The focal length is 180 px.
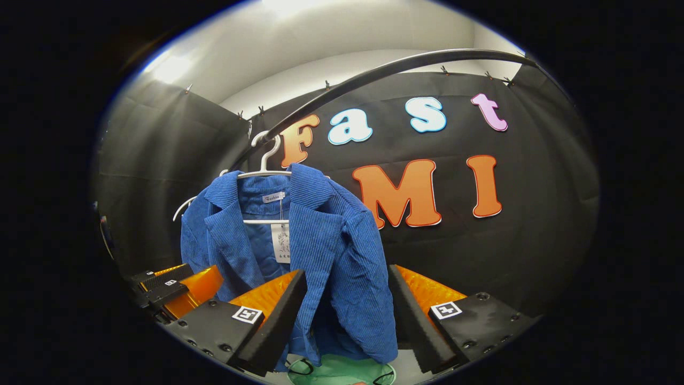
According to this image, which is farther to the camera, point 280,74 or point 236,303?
point 280,74

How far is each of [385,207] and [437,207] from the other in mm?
240

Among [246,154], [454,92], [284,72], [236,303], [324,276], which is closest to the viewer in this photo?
[236,303]

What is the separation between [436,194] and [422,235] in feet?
0.71

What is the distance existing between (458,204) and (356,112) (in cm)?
75.4

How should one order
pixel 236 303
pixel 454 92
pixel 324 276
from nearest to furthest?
pixel 236 303 < pixel 324 276 < pixel 454 92

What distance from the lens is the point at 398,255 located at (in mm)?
722

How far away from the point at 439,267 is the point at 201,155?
54.56 inches

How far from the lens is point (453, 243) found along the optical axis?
0.63 m

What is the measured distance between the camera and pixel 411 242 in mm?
706

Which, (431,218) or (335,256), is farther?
(431,218)

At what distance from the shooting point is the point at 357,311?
0.815 ft

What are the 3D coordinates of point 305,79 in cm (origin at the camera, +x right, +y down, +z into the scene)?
(-37.8, -131.1, 129.1)

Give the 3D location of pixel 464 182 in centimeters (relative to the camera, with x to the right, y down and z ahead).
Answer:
(54.2, -7.4, 62.7)

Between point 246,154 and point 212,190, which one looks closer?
point 212,190

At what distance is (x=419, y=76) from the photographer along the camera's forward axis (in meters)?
0.73

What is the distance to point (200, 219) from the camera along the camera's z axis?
0.899ft

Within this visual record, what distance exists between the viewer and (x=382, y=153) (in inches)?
30.55

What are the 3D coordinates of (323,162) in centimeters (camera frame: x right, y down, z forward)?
(-10.4, -20.1, 87.8)

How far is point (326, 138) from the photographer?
89.3 cm

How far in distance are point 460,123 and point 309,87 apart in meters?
1.29

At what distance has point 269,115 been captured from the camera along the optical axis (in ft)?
3.40

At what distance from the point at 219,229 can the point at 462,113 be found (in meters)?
1.09
